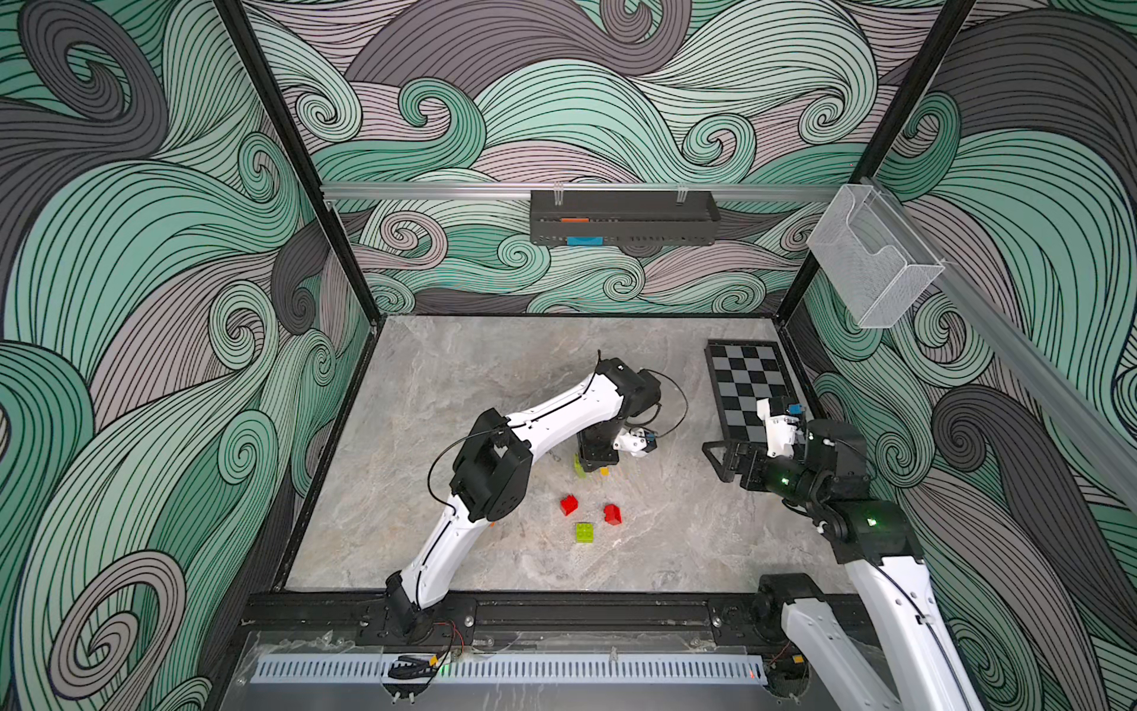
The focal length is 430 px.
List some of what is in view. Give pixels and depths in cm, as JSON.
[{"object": "red brick", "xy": [613, 515], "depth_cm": 84.2}, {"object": "checkerboard mat", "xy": [744, 373], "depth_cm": 106.0}]
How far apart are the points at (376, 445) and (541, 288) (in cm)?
57.6
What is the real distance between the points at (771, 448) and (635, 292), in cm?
67.6
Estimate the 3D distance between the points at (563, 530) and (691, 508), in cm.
26.6
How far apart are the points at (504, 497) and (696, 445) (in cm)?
57.6
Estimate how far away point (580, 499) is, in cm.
89.6
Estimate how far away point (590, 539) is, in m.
0.83
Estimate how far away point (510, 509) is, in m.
0.58
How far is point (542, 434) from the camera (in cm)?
56.1
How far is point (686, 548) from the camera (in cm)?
83.3
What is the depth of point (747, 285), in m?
1.22
